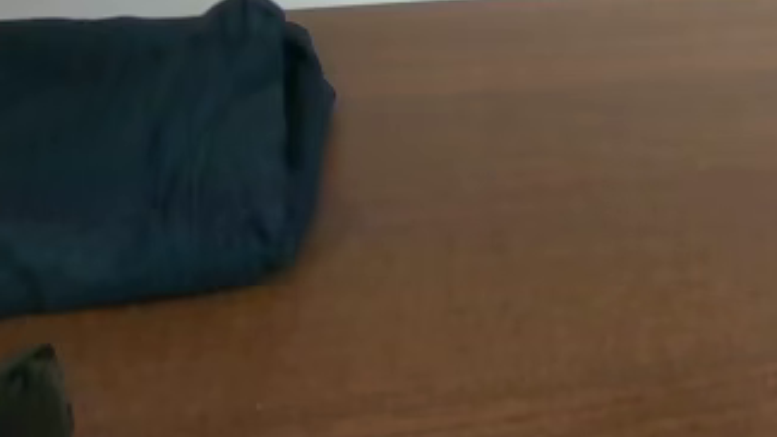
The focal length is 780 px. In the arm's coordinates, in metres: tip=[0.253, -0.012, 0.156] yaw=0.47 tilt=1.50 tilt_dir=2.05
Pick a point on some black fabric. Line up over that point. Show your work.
Black fabric: at (77, 166)
Spot straight below the gripper: below the image
Error right in the image ≈ -0.184 m
Error up in the image ≈ 0.240 m
Image right, in the arm's axes = (cos(yaw), sin(yaw)) = (cos(0.47), sin(0.47)) = (0.892, 0.453)
Image up, in the arm's axes = (-sin(yaw), cos(yaw)) = (-0.453, 0.892)
Move = error right × image right + error up × image up = -0.184 × (0.892, 0.453) + 0.240 × (-0.453, 0.892) = (-0.273, 0.131) m
Goal = tip + move = (0.253, -0.012) + (-0.273, 0.131) = (-0.020, 0.119) m
Length of the move = √((-0.273)² + 0.131²) = 0.303 m
Already lined up (within 0.02 m)? 0.303 ≥ 0.02, so no
